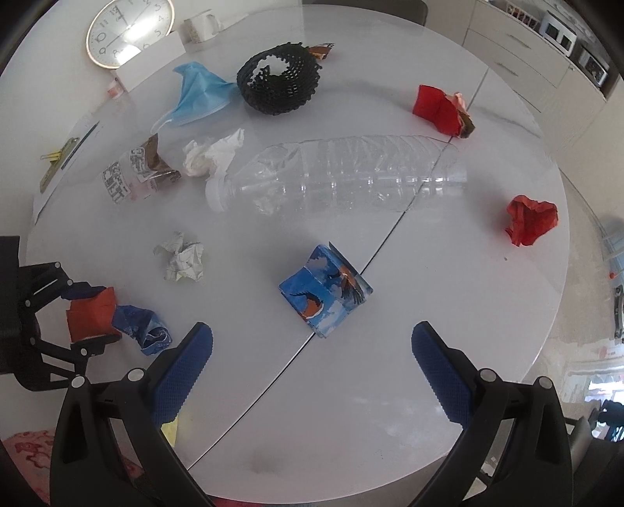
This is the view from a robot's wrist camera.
the point at (372, 262) depth: 19.9 cm
depth reading for the point at (476, 339): 17.1 cm
the point at (127, 189) distance from lens: 20.1 cm
lens-to-point at (477, 268) distance: 19.1 cm
estimated depth of the point at (486, 293): 18.3 cm
